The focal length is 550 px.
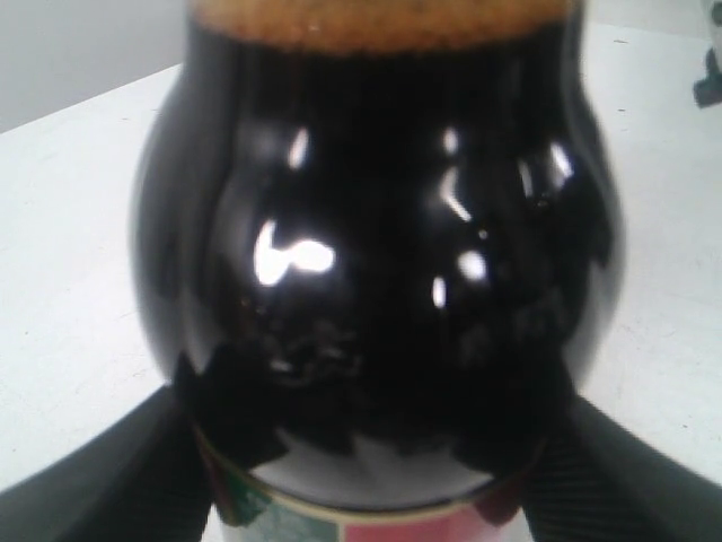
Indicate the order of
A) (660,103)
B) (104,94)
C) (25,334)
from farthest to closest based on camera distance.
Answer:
(104,94) → (660,103) → (25,334)

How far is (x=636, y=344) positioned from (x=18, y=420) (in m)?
0.28

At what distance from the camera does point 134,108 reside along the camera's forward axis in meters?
0.51

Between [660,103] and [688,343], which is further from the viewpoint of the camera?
[660,103]

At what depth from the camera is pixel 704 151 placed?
15.51 inches

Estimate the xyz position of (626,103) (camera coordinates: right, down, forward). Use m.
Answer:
(0.222, -0.118, 0.465)

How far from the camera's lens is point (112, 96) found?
533 millimetres

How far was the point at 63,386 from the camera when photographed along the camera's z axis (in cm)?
26.1

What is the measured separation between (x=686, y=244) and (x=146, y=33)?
503 mm

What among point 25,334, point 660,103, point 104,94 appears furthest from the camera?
point 104,94

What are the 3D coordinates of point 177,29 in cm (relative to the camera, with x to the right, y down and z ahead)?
(-18.5, -22.1, 57.3)

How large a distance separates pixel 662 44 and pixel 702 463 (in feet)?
1.63

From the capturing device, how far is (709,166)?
0.38 metres

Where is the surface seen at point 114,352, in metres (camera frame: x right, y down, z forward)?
(-0.121, 0.053, 0.277)

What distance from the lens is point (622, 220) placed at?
0.34 m

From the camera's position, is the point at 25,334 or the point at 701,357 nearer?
the point at 701,357

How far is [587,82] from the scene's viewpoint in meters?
0.51

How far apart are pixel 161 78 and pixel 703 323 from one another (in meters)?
0.51

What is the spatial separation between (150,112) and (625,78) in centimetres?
43.0

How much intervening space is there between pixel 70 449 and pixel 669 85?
20.46 inches

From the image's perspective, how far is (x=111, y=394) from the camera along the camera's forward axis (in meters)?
0.26

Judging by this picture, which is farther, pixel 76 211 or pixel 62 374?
pixel 76 211

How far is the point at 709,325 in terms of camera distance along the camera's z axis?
0.864 feet
